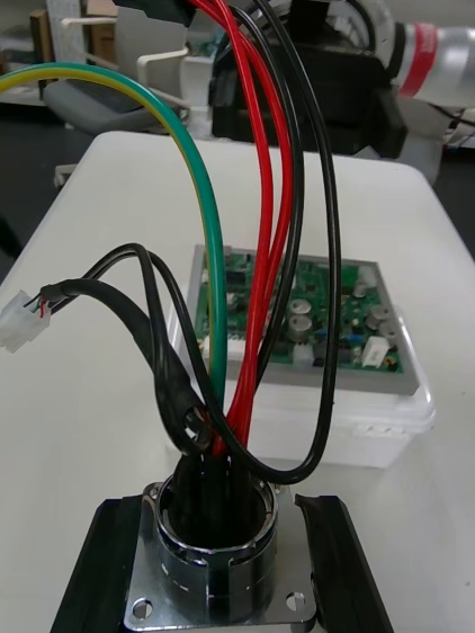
**Question:** Depth reading at the spot at pixel (126, 413) in inches? Answer in JSON.
**Answer:** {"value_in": 18.7}

**Question:** How far away from the viewer does the spot at pixel (101, 456) sit in inches? Answer in JSON.
**Answer:** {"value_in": 17.2}

**Question:** What's the range from the camera to the spot at pixel (177, 28) in inches? Answer in JSON.
**Answer:** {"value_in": 64.1}

**Question:** Report the depth value at the spot at pixel (350, 171). (Unit: inches) Answer in JSON.
**Answer:** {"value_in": 38.5}

**Question:** Could you estimate how far the spot at pixel (449, 16) is from the camera in inches? Answer in JSON.
**Answer:** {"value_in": 65.4}

